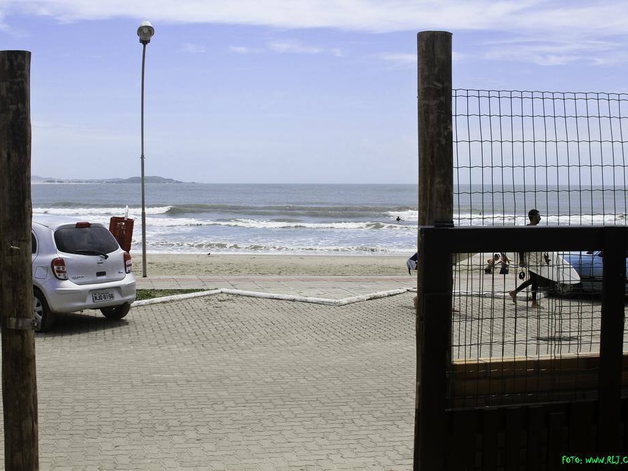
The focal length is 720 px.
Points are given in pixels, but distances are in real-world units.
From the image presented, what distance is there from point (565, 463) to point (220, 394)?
3.71 m

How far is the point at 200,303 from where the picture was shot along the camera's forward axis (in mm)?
12892

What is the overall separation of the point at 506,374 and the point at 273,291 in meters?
10.6

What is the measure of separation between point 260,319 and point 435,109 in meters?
7.90

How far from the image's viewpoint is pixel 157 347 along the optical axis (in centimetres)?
945

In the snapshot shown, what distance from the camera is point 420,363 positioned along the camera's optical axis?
4.03 m

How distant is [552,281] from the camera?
4.91 meters

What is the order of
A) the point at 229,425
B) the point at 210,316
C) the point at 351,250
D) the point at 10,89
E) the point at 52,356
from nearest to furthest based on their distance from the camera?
the point at 10,89 → the point at 229,425 → the point at 52,356 → the point at 210,316 → the point at 351,250

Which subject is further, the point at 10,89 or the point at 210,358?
the point at 210,358

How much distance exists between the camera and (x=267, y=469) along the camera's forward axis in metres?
5.04

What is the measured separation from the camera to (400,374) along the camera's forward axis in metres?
8.05

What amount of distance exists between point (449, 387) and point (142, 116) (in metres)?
14.8

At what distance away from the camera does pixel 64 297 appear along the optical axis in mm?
10094

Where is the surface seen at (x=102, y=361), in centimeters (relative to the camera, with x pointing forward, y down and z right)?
(855, 151, -254)

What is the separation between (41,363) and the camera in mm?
8301

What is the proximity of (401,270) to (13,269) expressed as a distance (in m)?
17.9

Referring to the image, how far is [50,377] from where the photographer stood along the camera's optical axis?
764cm

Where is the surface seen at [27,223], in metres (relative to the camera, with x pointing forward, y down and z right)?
(4.18, -0.07, -1.68)

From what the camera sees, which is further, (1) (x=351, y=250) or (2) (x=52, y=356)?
(1) (x=351, y=250)

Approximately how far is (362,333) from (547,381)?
6.18 m

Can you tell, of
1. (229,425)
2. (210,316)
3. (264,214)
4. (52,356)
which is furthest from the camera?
(264,214)

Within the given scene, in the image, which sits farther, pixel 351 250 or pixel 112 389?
pixel 351 250

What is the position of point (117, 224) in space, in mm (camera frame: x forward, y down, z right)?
(17308, -268, -4763)
